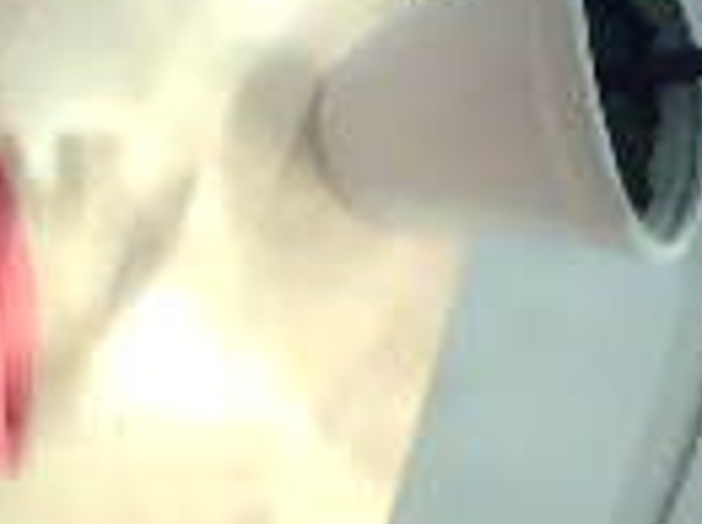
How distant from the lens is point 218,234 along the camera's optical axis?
27.1 centimetres

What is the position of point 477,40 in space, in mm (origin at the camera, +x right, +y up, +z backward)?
(51, 95, -156)

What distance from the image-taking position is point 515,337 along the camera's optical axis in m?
0.783

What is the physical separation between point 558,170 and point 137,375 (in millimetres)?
269

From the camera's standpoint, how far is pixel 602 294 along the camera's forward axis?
2.141 feet

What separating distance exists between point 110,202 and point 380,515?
0.360 metres

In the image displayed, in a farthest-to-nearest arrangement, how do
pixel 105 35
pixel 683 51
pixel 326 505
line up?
pixel 326 505
pixel 105 35
pixel 683 51

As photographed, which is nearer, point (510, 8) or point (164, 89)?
point (510, 8)

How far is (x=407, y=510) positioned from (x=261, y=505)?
769 mm

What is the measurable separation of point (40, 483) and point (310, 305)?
23.6cm

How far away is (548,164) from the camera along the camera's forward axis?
0.476 feet

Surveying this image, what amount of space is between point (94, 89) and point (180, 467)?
0.261 metres

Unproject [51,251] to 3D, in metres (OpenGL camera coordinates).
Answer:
(-0.184, 0.012, -0.220)

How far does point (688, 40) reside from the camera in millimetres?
180

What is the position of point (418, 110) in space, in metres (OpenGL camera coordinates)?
(0.032, 0.074, -0.192)

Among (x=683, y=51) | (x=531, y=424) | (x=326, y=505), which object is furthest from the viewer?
(x=531, y=424)

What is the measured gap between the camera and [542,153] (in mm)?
144

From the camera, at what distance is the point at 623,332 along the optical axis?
60.2cm

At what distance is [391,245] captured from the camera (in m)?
0.339

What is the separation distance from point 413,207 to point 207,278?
0.143 meters

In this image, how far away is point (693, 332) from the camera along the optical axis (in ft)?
1.644

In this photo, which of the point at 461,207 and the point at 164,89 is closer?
the point at 461,207
